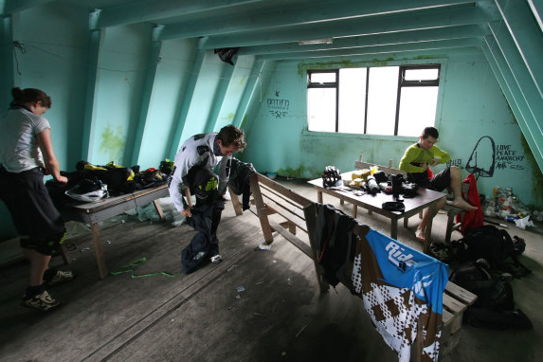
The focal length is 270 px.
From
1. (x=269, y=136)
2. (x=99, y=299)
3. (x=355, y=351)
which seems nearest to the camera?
(x=355, y=351)

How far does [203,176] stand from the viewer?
9.89 ft

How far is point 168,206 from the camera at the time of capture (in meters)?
5.11

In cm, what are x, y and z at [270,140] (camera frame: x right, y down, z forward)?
(-3, -114, 766)

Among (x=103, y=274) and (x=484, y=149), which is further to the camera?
(x=484, y=149)

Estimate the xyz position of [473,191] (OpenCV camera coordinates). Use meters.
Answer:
(2.94, 0.16, 3.96)

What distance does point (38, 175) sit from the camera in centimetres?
267

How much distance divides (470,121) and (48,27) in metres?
6.94

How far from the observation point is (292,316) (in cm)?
271

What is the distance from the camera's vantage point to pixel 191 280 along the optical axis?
10.7 feet

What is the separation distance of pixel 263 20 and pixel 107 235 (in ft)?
12.9

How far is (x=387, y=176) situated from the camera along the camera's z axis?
413 cm

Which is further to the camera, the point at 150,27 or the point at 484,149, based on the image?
the point at 484,149

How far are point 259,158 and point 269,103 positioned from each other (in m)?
1.60

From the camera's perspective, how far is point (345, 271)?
2.26m

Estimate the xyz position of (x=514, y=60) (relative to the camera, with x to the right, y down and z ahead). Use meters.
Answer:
(2.42, -1.21, 2.70)

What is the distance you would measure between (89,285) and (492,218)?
20.8ft

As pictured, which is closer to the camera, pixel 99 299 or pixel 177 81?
pixel 99 299

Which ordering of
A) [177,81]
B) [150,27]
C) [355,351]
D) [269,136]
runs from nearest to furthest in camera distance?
[355,351]
[150,27]
[177,81]
[269,136]

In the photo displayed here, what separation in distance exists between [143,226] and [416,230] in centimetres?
452

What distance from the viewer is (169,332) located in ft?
8.41

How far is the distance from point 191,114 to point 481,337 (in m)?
5.54

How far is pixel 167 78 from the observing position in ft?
15.5
